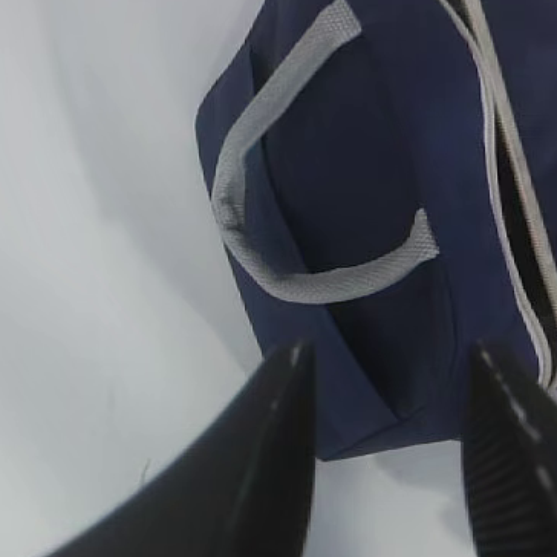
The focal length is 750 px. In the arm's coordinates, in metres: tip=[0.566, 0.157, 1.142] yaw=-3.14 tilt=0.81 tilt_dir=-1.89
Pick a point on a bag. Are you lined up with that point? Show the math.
Bag: at (346, 149)
Spot straight below the gripper: (184, 475)
Gap right in the image ≈ 0.040 m
Gap up in the image ≈ 0.133 m
Image right, in the arm's axes = (cos(yaw), sin(yaw)) = (cos(-3.14), sin(-3.14)) = (-1.000, -0.002)
Image up, in the arm's axes = (-sin(yaw), cos(yaw)) = (0.002, -1.000)
Move = gap right · image right + gap up · image up = 0.040 · (-1.000, -0.002) + 0.133 · (0.002, -1.000) = (-0.040, -0.133) m
New position = tip + move = (0.566, 0.157) + (-0.040, -0.133) = (0.526, 0.024) m
Distance to move = √((-0.040)² + (-0.133)²) = 0.139 m
Lined up (within 0.02 m)? 0.139 ≥ 0.02, so no
